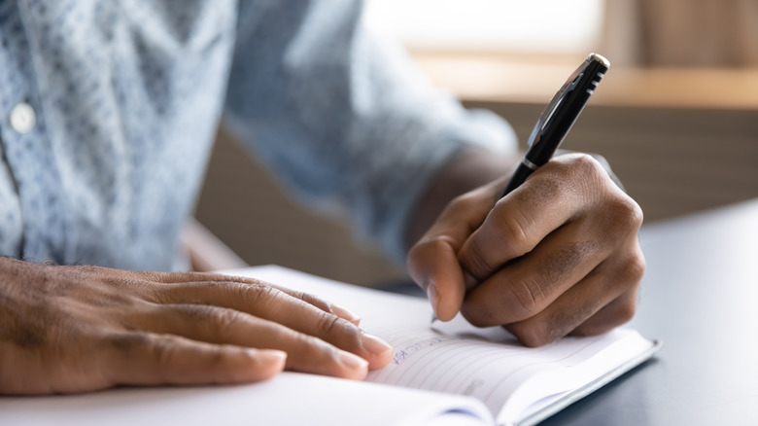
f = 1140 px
Of the pair pixel (79, 25) and the pen seen at (558, 120), the one farther out is pixel (79, 25).
Between pixel (88, 238) and pixel (520, 212), the nearer to the camera turns out to be pixel (520, 212).
Pixel (532, 270) sits 0.44 m from the camera.
